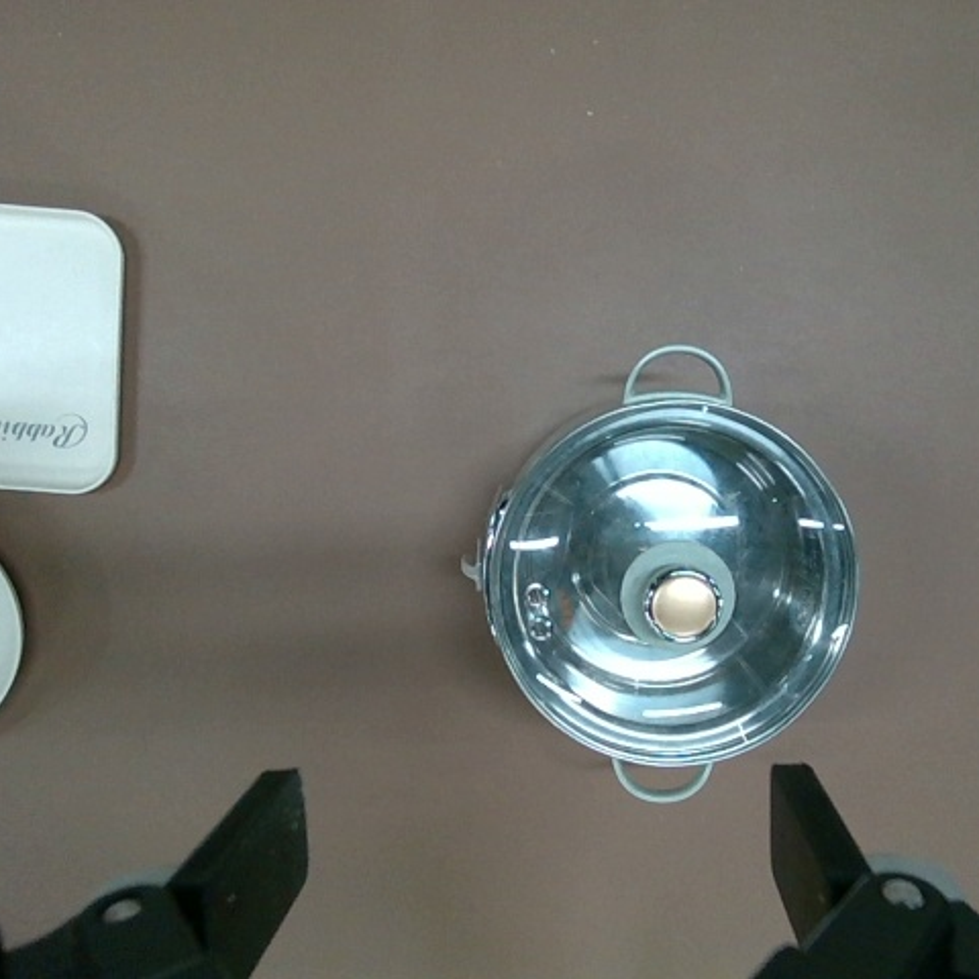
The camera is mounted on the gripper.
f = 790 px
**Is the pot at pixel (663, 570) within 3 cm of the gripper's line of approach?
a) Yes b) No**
b

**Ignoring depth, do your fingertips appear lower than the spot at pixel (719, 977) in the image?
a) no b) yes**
a

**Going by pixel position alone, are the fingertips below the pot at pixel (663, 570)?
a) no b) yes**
b

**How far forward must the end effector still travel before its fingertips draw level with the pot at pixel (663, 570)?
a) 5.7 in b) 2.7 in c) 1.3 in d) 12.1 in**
d

